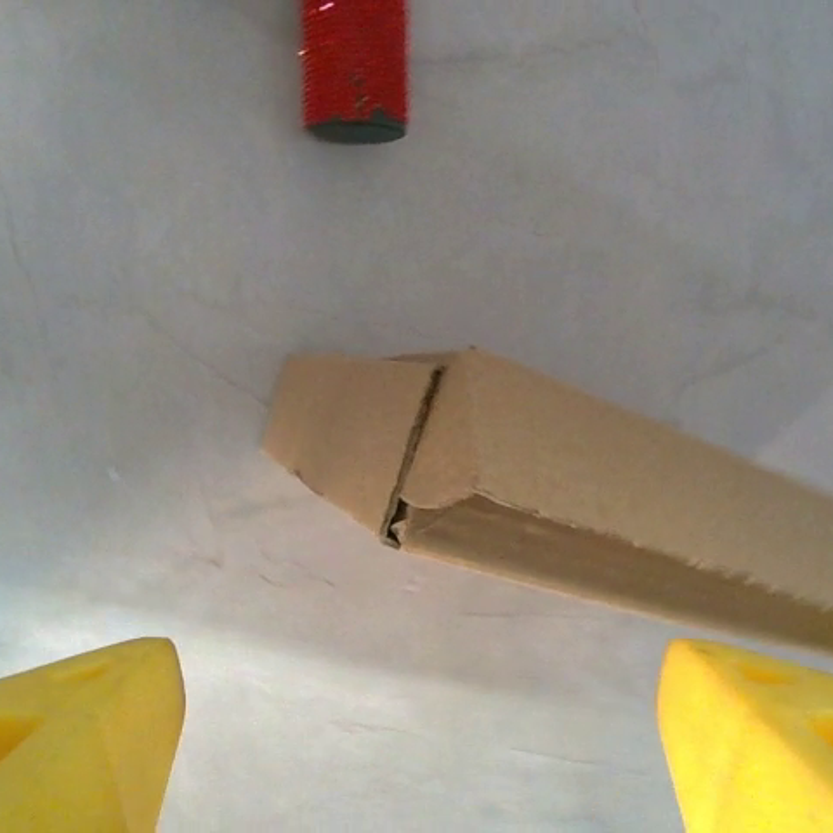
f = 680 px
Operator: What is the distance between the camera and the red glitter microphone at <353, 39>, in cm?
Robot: 23.1 centimeters
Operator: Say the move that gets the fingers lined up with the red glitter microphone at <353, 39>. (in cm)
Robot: 2.2 centimeters to the left and 8.8 centimeters up
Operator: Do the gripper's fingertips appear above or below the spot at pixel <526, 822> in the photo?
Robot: above
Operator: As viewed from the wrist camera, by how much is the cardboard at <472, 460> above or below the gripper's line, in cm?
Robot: 1.0 centimeters up
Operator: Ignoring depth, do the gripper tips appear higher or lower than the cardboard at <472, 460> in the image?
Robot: lower
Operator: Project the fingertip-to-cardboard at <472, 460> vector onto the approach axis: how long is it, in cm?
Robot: 4.2 centimeters
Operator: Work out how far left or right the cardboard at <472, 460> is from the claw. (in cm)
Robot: 1.0 centimeters to the right
